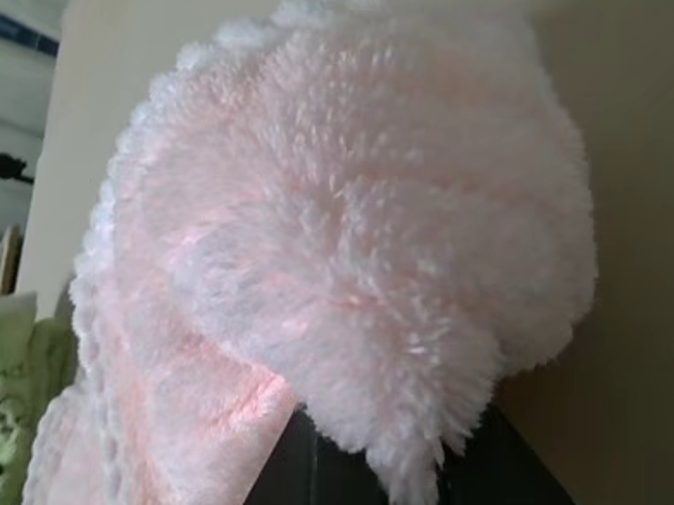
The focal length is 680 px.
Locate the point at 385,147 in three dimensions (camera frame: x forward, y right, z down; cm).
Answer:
(7.5, 0.5, -1.1)

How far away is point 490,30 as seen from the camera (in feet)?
0.30

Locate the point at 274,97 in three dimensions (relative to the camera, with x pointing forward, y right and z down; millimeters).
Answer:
(85, -7, -19)

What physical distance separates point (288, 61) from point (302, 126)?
12mm

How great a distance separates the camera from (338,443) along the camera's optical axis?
6.4 centimetres

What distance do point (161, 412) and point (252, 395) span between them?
0.03m

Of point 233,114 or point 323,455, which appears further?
point 233,114

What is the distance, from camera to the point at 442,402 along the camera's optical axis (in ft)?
0.21

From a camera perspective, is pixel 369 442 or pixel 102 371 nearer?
pixel 369 442

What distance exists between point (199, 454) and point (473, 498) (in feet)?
0.15

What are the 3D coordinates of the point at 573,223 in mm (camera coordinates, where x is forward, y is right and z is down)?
(80, 27, -3)

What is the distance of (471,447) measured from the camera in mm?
63

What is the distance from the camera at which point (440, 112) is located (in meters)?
0.08

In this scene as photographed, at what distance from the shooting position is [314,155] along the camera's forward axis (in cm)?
7.6

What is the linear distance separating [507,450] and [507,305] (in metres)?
0.01

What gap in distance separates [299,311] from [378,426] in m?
0.01

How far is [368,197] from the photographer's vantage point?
0.07m

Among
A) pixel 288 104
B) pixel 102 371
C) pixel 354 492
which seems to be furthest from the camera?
pixel 102 371

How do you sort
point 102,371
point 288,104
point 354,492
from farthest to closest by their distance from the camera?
point 102,371 > point 288,104 > point 354,492

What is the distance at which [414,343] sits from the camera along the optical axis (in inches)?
2.53

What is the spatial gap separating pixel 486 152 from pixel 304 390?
0.111 feet

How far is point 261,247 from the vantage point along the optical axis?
0.246 feet

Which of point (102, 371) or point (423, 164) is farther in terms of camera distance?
point (102, 371)
